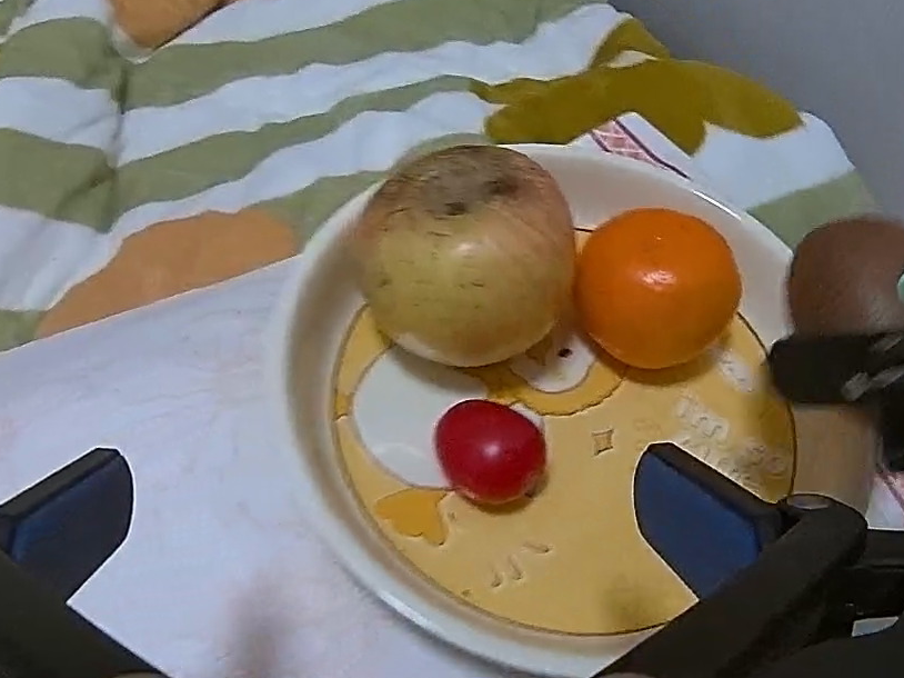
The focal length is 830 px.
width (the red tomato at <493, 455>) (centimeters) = 3.5
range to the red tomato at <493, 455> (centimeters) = 23.7
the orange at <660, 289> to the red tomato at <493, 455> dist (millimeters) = 79
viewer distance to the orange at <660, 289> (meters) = 0.262
